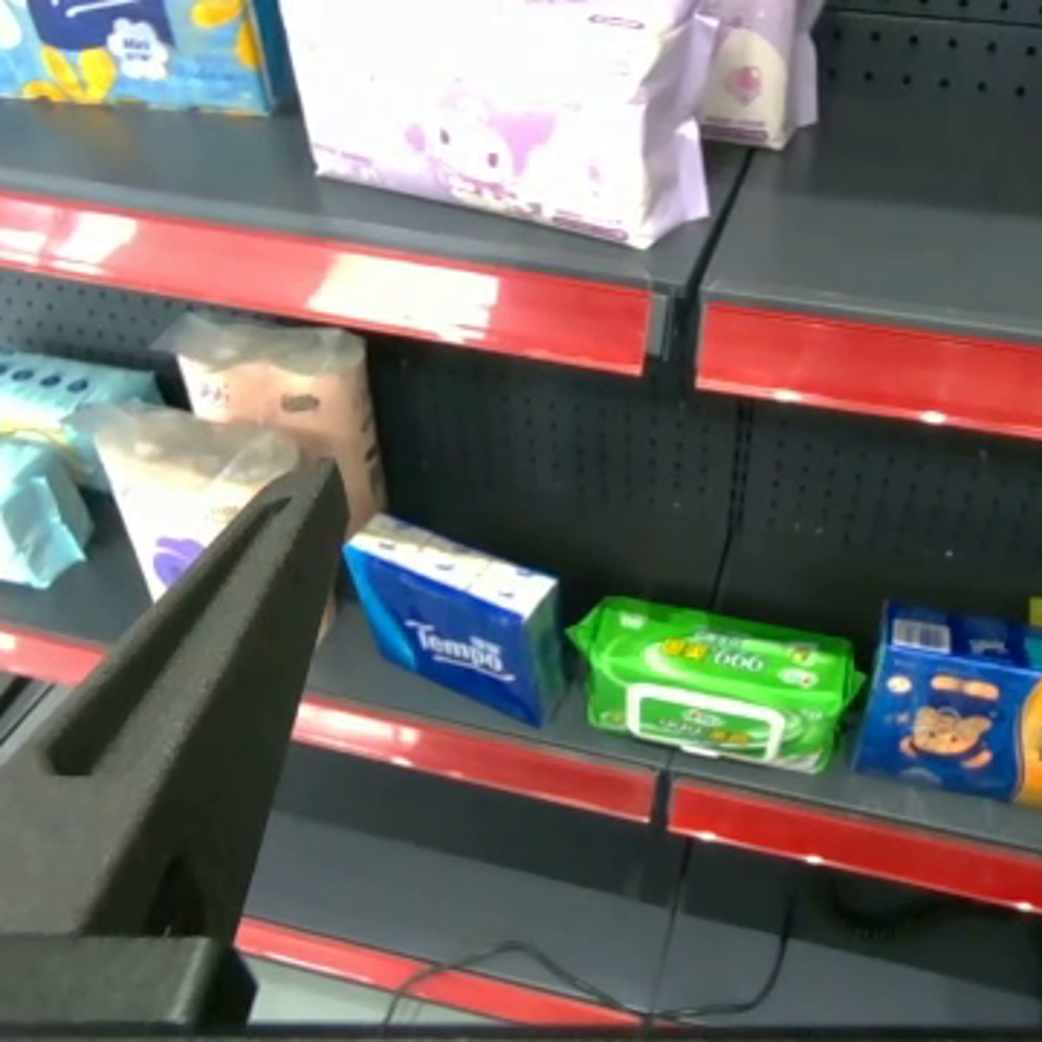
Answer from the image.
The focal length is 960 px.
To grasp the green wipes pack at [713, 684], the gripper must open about 9.6 cm.
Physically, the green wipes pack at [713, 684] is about 17.2 cm in length.
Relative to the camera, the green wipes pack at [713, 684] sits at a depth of 63.9 cm.
